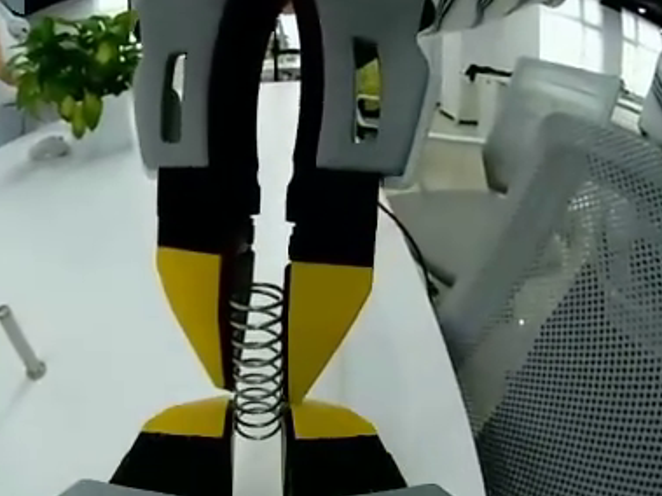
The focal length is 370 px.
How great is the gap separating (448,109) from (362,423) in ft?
16.244

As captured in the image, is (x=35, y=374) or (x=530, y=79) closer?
(x=35, y=374)

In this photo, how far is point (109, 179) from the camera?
520 millimetres

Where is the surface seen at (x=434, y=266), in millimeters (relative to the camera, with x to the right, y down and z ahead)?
(240, 43, 834)

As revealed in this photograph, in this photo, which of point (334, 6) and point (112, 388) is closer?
point (334, 6)

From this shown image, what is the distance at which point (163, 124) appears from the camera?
9.0cm

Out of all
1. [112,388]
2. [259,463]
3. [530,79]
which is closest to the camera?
[259,463]

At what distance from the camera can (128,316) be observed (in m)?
0.250

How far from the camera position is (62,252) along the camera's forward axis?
1.055 feet

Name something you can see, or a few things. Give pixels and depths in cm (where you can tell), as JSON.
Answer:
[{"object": "mesh office chair", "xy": [624, 372]}, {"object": "bare pin", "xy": [21, 341], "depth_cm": 17.0}, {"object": "potted plant", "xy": [74, 63], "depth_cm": 49.2}, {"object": "spring", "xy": [261, 360]}]

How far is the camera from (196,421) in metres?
0.085

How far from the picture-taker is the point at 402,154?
86 mm

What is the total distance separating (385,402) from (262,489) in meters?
0.085

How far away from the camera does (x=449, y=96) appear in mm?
4255

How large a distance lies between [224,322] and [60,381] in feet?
0.599

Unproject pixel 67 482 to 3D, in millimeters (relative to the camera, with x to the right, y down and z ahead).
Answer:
(-130, 129, 128)

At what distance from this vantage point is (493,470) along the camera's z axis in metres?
0.193

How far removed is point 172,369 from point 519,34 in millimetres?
4769
